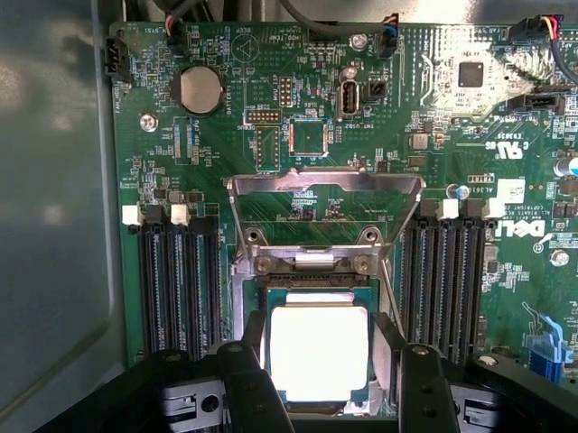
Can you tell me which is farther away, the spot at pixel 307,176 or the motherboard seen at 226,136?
The motherboard seen at 226,136.
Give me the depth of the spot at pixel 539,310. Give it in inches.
About 6.9 inches.
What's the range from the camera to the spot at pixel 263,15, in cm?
About 16.9 centimetres.
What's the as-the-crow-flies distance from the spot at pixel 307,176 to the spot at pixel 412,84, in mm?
About 88 millimetres.
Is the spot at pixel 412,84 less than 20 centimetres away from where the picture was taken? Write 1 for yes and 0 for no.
1
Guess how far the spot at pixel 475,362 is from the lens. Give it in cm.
About 9.8 centimetres.
